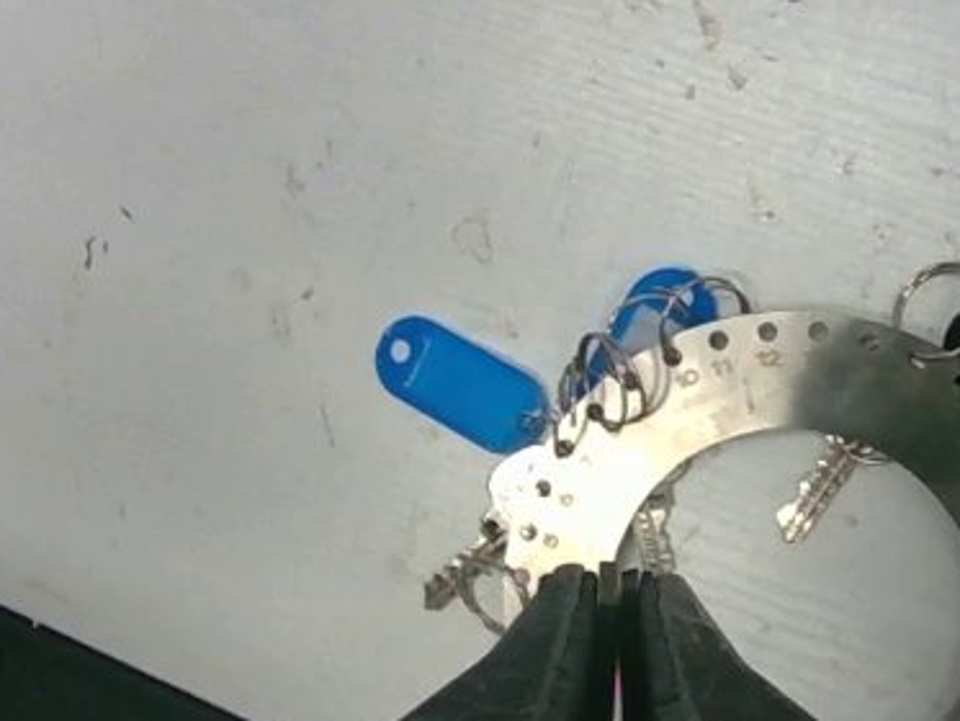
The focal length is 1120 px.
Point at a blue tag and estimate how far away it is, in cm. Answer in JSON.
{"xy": [441, 372], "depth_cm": 28.4}
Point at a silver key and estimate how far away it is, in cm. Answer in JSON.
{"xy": [845, 457], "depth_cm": 26.3}
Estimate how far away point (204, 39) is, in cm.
29.4
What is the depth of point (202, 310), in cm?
30.2
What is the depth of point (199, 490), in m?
0.307
